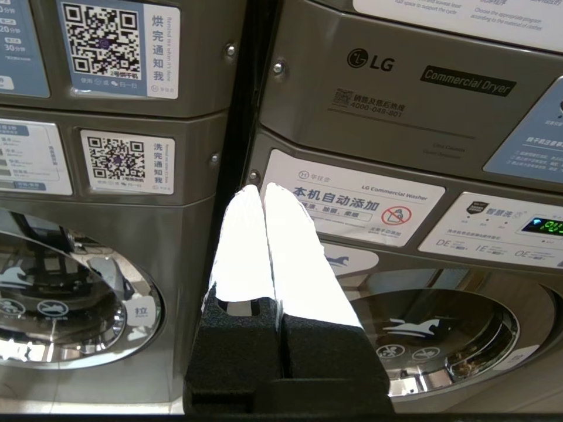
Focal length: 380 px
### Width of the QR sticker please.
The width of the QR sticker is 0.102 metres.

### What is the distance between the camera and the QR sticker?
The depth of the QR sticker is 0.440 metres.

